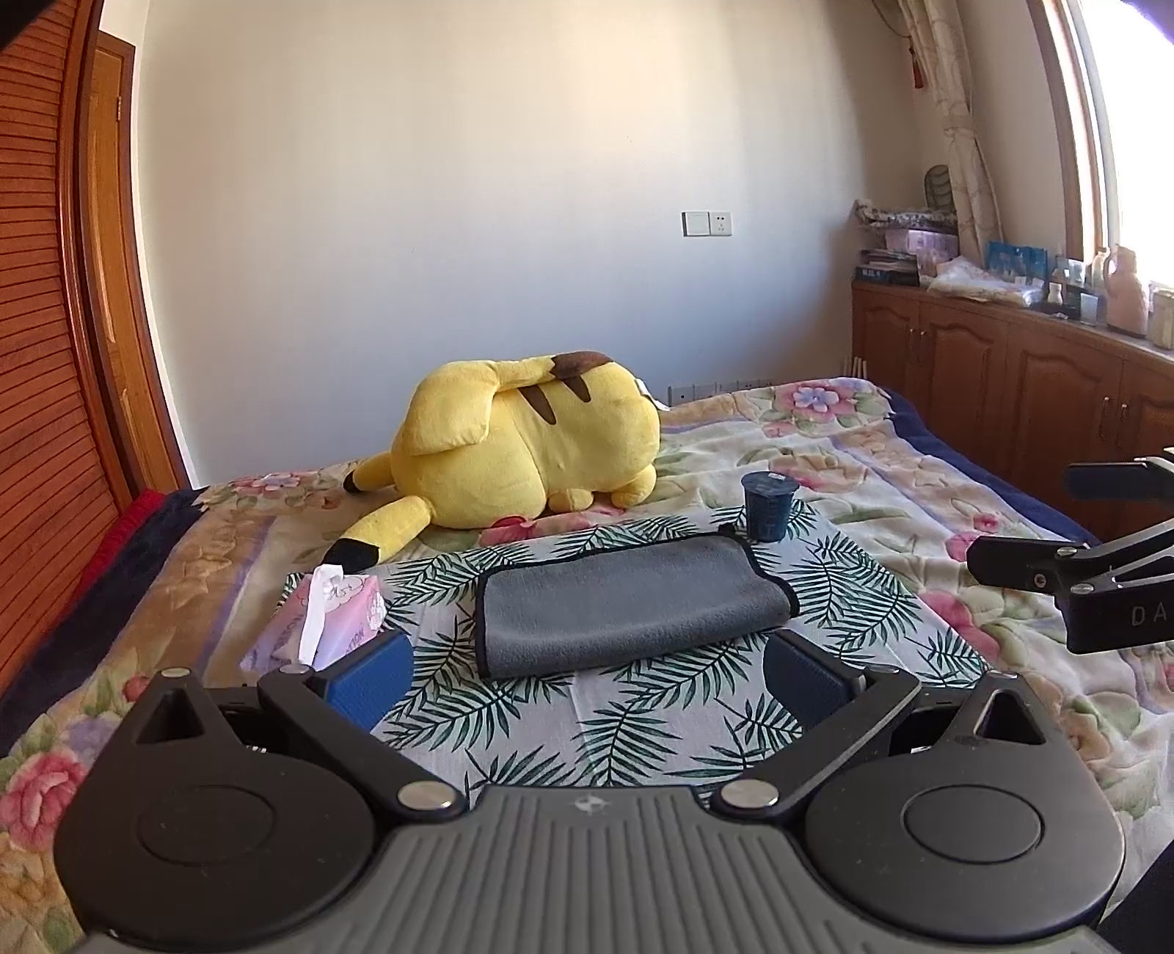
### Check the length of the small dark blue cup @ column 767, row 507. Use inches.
It's about 3.4 in long.

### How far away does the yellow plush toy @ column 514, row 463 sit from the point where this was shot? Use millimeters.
722 mm or so.

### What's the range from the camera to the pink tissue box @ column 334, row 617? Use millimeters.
I'd estimate 452 mm.

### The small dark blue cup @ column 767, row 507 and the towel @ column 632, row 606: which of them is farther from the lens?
The small dark blue cup, it's more distant.

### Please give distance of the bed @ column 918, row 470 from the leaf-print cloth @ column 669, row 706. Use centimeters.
Best guess: 65.5 cm.

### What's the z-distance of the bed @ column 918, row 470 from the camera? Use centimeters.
Estimated at 79.5 cm.

